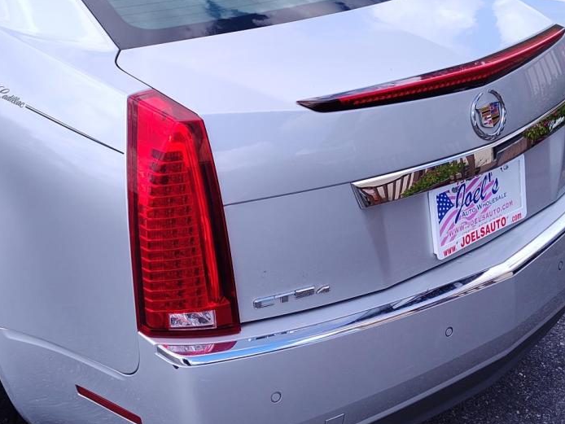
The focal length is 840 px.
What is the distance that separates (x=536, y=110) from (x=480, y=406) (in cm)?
107

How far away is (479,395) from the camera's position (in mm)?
2878

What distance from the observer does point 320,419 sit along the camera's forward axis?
196 cm

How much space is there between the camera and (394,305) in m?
2.00

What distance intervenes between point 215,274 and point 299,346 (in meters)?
0.24

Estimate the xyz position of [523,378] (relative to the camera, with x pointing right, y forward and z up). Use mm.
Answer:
(802, 2948, -547)

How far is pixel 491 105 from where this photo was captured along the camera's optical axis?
207 cm

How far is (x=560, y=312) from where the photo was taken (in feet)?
8.28

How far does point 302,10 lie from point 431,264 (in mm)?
766

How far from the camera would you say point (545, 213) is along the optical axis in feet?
7.81

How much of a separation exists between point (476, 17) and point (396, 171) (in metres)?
0.68

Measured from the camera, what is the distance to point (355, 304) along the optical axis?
1971 mm

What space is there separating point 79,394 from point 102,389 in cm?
10

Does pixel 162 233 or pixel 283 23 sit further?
pixel 283 23

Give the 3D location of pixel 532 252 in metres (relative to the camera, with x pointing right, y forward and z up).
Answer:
(0.64, 2.26, -0.10)

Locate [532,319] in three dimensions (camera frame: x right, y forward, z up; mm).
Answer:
(664, 2345, -282)

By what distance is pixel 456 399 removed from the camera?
2270mm

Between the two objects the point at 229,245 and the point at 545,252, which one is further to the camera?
the point at 545,252

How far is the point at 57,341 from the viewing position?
6.72 feet

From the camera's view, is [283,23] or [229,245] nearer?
[229,245]

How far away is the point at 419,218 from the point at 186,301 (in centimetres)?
59
